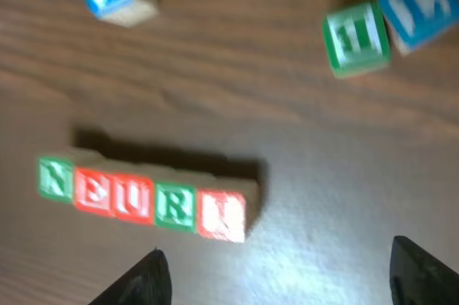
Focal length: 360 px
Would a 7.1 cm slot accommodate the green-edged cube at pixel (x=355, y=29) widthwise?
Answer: yes
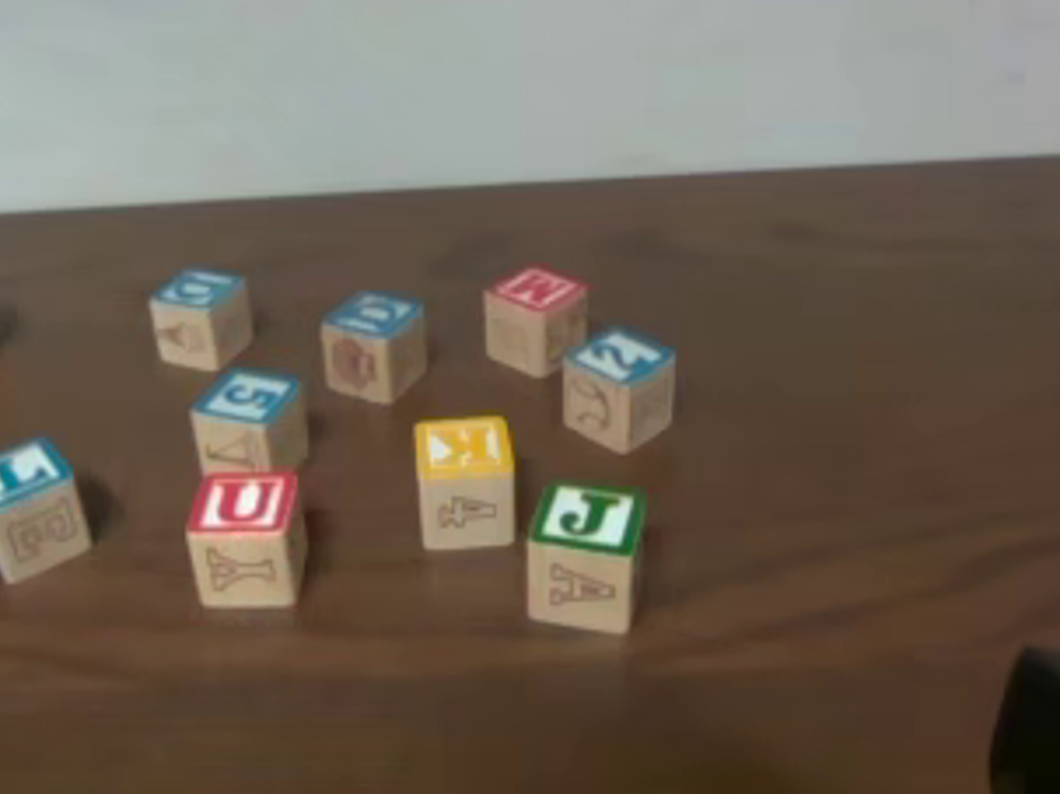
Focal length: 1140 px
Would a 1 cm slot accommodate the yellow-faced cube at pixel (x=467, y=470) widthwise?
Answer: no
